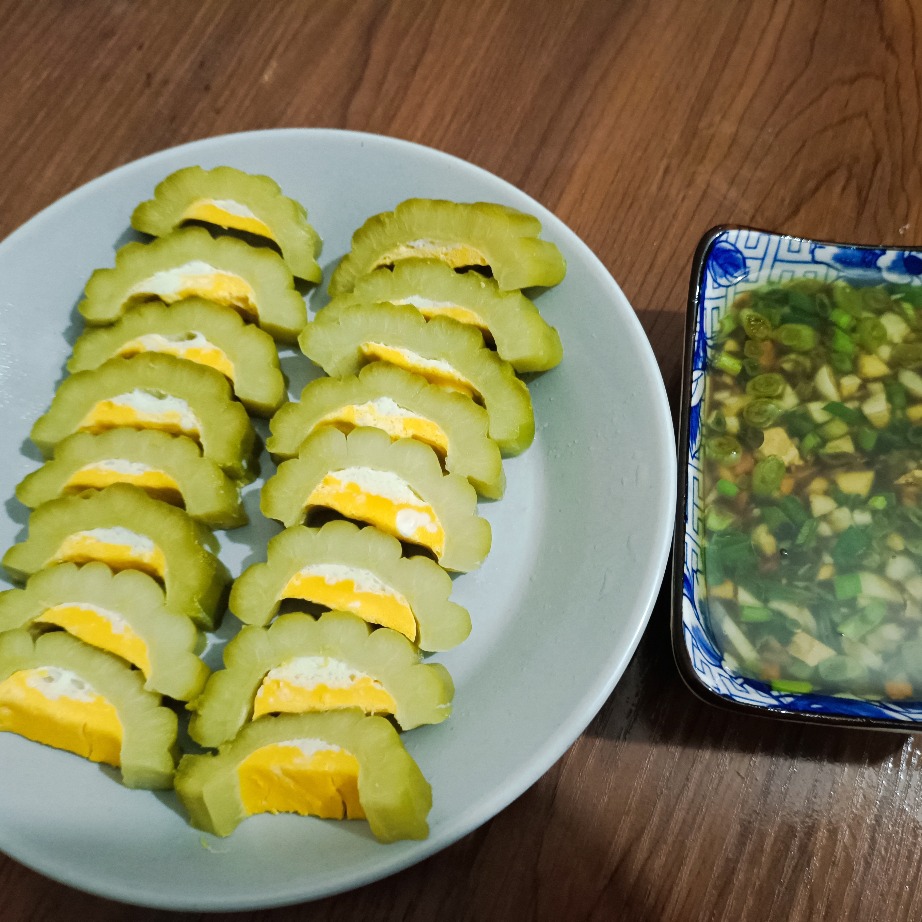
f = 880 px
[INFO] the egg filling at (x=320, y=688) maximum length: 3 centimetres.
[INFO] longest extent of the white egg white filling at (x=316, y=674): 3 centimetres.
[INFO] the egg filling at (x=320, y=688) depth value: 23 centimetres.
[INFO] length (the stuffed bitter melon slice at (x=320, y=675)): 6 centimetres.
